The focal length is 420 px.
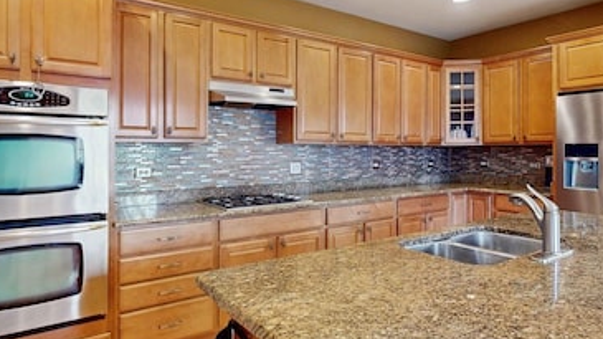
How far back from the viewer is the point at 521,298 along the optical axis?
1.10m

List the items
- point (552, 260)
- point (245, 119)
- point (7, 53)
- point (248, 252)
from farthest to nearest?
1. point (245, 119)
2. point (248, 252)
3. point (7, 53)
4. point (552, 260)

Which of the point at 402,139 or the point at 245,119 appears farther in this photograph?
the point at 402,139

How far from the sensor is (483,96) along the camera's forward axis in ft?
14.7

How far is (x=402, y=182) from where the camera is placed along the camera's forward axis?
185 inches

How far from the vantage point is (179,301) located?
261 cm

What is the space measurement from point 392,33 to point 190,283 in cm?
339

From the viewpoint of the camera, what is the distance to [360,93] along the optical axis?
3943mm

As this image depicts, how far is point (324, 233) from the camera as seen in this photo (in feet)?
10.9

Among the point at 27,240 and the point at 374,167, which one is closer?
the point at 27,240

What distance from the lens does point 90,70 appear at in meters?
2.24

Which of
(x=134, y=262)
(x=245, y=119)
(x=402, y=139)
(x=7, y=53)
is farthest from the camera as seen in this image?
(x=402, y=139)

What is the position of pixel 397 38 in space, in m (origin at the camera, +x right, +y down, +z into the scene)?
(1.07, -1.46, 4.64)

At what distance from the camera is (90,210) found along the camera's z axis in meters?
2.24

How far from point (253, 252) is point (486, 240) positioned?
5.02 feet

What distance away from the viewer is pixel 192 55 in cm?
293

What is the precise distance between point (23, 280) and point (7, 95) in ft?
2.99

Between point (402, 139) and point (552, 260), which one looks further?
point (402, 139)

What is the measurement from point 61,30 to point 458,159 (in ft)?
14.2

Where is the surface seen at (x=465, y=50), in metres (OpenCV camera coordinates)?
(1.96, -1.44, 5.01)

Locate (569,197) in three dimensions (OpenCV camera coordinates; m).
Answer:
(2.17, 0.22, 3.45)

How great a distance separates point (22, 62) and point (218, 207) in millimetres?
1432

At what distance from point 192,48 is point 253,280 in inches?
84.6
